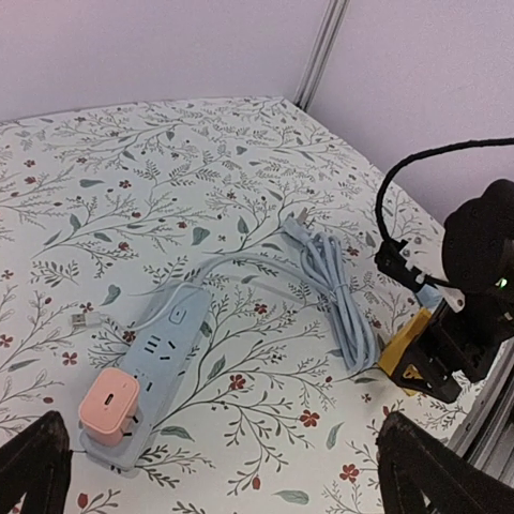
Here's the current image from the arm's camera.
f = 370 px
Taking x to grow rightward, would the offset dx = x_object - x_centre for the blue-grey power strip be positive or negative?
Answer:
Negative
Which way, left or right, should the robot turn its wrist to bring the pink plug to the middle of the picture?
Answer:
Left
